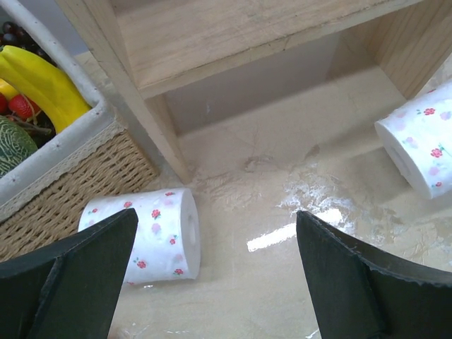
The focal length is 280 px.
From the camera's view, which way should the red fruit at (25, 109) be slid if it is meant to get closer to the cream-wrapped roll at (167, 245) sideways: right or left?
Answer:
right
If the photo were rotated 180 degrees, would the cream-wrapped roll be to the left or right of the red fruit at (25, 109)?
Answer:
left
Using top-left origin pixel coordinates, which of the red fruit at (25, 109) or the cream-wrapped roll has the minimum vertical coordinate?
Answer:
the red fruit
In a left-right mirrored copy of this photo, which side shows the basket at (116, 169), left or right?
Answer:
right
